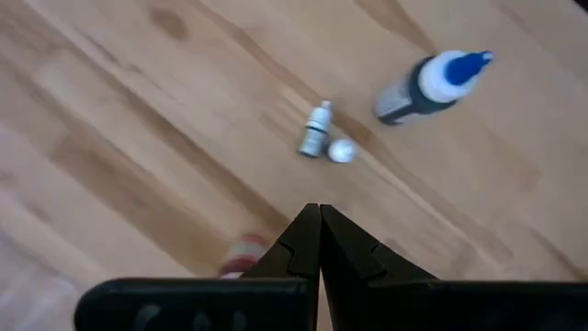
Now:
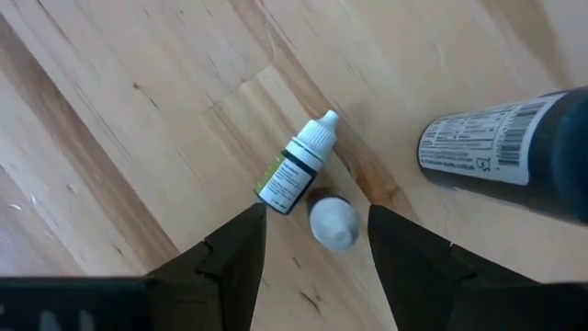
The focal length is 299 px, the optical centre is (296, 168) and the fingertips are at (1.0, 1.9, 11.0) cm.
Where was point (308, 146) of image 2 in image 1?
[319, 119]
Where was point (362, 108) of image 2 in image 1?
[340, 96]
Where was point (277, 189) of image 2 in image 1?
[310, 145]
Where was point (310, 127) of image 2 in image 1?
[317, 110]
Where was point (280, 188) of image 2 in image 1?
[312, 144]
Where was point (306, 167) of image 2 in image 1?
[321, 130]
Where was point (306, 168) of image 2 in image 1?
[321, 130]
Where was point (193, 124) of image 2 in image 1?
[253, 126]
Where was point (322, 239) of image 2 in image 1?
[341, 157]
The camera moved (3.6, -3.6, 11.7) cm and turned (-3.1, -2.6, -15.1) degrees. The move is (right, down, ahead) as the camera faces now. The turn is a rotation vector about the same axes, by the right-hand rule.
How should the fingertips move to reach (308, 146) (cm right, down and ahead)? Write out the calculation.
Same point in image 1: (319, 119)
Lens distortion: small
With the camera's turn undone = (319, 119) rotated by (3.1, 2.6, 15.1) degrees = (347, 112)
Shift in x = 347 − 308 = 39 px
Pixels from centre = 347 − 296 = 51 px
Depth = (focal length × move right − pixels from centre × move ahead) ÷ shift = (299 × 3.6 − 51 × 11.7) ÷ 39 = (1076.4 − 596.7) ÷ 39 = 479.7 ÷ 39 = 12.3 cm
Right of the camera = (x − centre x) × depth ÷ focal length = (308 − 296) × 12.3 ÷ 299 = 0.5 cm
Down from the camera = (y − centre y) × depth ÷ focal length = (146 − 168) × 12.3 ÷ 299 = -0.9 cm
From the fingertips = (right, down, depth) − fingertips = (0.5, -0.9, 12.3) − (1.0, 1.9, 11.0) = (-0.5, -2.8, 1.3) cm
Would closing now pinch that exact spot? no
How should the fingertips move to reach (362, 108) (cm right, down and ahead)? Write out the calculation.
Same point in image 1: (340, 96)
Lens distortion: small
With the camera's turn undone = (340, 96) rotated by (3.1, 2.6, 15.1) degrees = (374, 94)
Shift in y = 94 − 108 = -14 px
Pixels from centre = 94 − 168 = -74 px
Depth = (focal length × move down − pixels from centre × move ahead) ÷ shift = (299 × (-3.6) − (-74) × 11.7) ÷ (-14) = (-1076.4 − (-865.8)) ÷ (-14) = -210.6 ÷ (-14) = 15.0 cm
Right of the camera = (x − centre x) × depth ÷ focal length = (362 − 296) × 15.0 ÷ 299 = 3.3 cm
Down from the camera = (y − centre y) × depth ÷ focal length = (108 − 168) × 15.0 ÷ 299 = -3.0 cm
From the fingertips = (right, down, depth) − fingertips = (3.3, -3.0, 15.0) − (1.0, 1.9, 11.0) = (2.3, -4.9, 4.0) cm
Would closing now pinch that exact spot? no
